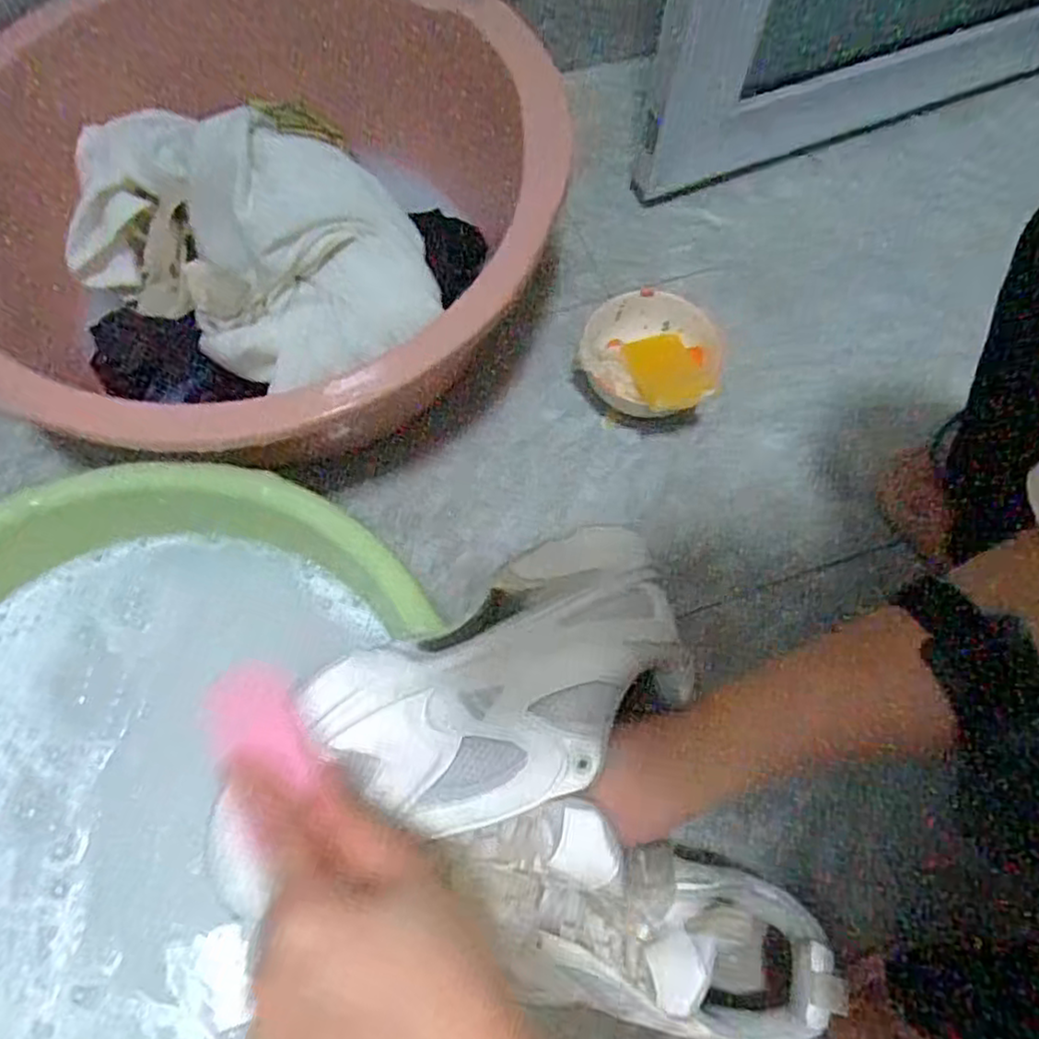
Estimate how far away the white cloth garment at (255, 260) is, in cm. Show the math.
Endpoints: (84, 127), (426, 327)
Real size: about 30.2 cm
Size in the image = sqrt((426 - 84)^2 + (327 - 127)^2) = 396 px
Focal length: about 700 px
Depth = focal length * real size / size in the image = 700 * 30.2 / 396 = 53.4 cm
